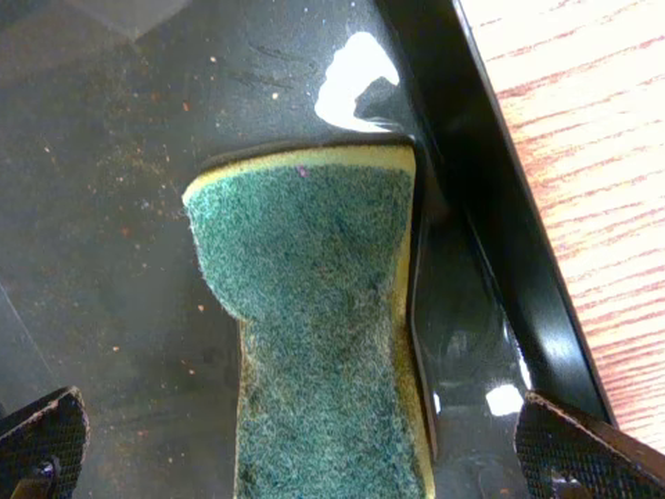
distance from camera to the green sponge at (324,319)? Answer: Measured from the camera, the green sponge at (324,319) is 0.11 metres away.
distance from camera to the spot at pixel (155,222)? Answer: Measured from the camera, the spot at pixel (155,222) is 0.13 metres away.
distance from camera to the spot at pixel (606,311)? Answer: Measured from the camera, the spot at pixel (606,311) is 0.13 metres away.
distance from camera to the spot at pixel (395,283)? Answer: Measured from the camera, the spot at pixel (395,283) is 0.11 metres away.
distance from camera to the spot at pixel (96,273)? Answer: Measured from the camera, the spot at pixel (96,273) is 0.13 metres away.
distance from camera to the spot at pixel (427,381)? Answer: Measured from the camera, the spot at pixel (427,381) is 0.13 metres away.
